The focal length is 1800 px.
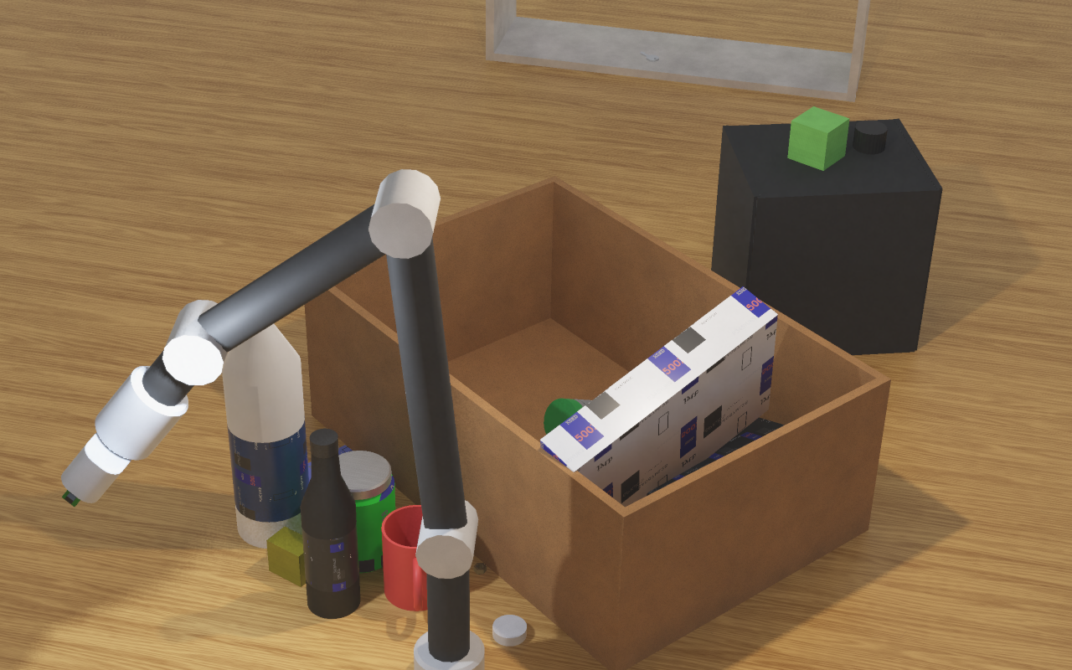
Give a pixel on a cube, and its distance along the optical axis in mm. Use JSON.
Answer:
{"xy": [818, 138], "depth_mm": 2355}

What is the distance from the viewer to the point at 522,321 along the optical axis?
2.49 metres

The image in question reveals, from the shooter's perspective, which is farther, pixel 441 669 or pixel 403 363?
pixel 441 669

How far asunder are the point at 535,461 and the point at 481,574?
21.8cm

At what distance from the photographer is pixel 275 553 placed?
2.05 meters

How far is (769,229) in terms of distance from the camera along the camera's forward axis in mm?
2336

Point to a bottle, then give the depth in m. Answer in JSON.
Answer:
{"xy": [329, 533], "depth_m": 1.943}

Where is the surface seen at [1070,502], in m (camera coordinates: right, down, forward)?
(0.654, 0.204, 2.205)

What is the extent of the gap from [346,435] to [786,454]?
0.60 meters

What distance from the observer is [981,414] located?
2.35 m

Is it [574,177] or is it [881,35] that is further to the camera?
[881,35]

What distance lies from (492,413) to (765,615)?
1.271 ft

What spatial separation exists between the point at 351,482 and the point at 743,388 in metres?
0.46

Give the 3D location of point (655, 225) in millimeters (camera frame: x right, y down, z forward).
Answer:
(182, -167, 2751)

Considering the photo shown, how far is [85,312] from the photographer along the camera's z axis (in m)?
2.52

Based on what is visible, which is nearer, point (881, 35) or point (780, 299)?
point (780, 299)

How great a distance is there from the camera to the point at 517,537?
2.01 meters

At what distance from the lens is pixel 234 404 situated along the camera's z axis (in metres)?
2.00

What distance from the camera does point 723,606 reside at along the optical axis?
2021mm
